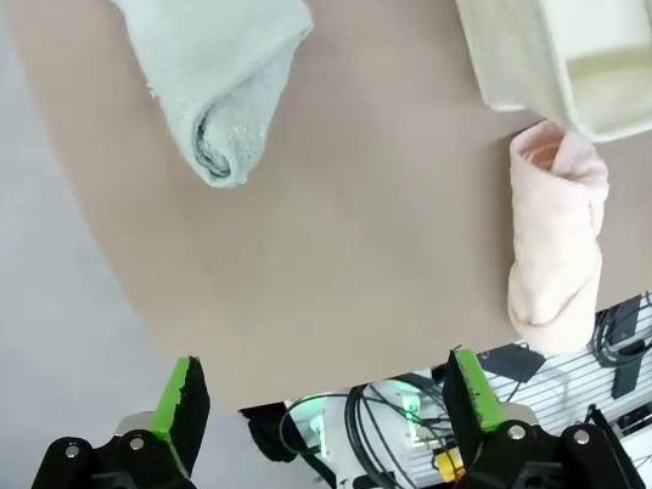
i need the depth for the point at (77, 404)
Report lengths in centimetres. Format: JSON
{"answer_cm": 164.6}

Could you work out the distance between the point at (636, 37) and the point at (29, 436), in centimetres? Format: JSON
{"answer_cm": 265.1}

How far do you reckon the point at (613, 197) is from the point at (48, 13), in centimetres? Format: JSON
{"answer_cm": 57.3}

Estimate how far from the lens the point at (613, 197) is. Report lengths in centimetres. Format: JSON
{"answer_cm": 39.8}

